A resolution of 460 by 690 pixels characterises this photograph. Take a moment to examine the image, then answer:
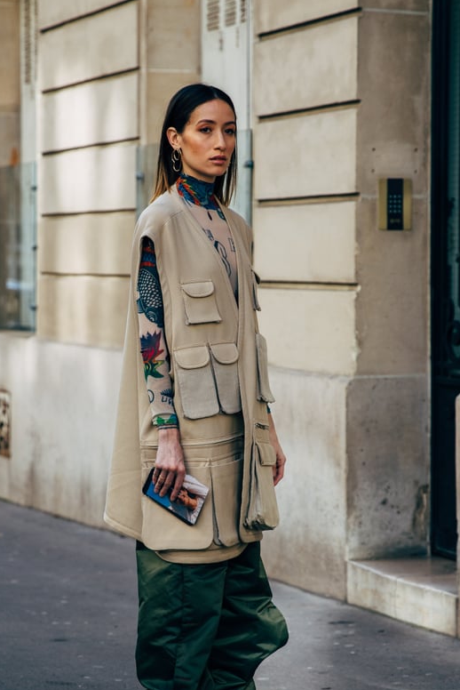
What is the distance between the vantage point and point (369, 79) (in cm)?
731

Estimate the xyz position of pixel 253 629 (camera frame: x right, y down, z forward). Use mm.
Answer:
(73, 885, 4639)

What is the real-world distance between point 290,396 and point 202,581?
129 inches

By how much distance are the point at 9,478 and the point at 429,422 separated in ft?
15.9

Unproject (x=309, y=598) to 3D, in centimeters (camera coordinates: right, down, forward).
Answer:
(40, 127, 746)

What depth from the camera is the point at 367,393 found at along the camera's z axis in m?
7.31

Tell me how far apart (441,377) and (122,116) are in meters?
3.44

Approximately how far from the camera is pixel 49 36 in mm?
11085

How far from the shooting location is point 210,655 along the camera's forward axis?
4.63 metres

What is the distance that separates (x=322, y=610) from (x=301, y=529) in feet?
1.92

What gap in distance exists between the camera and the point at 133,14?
9643 mm

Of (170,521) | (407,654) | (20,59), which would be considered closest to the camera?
(170,521)

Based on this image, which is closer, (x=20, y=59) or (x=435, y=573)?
(x=435, y=573)

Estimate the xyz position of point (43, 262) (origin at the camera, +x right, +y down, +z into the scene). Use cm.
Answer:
(-138, -61, 1113)

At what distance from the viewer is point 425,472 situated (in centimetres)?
752

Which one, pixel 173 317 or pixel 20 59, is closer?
pixel 173 317

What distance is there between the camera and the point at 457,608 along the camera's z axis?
6.52 metres

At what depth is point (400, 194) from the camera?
739 centimetres

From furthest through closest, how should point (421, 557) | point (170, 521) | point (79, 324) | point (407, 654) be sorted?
1. point (79, 324)
2. point (421, 557)
3. point (407, 654)
4. point (170, 521)

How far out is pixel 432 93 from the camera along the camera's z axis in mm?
7476

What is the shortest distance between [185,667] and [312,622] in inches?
100

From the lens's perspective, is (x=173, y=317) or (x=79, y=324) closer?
(x=173, y=317)

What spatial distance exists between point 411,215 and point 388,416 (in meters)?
1.01
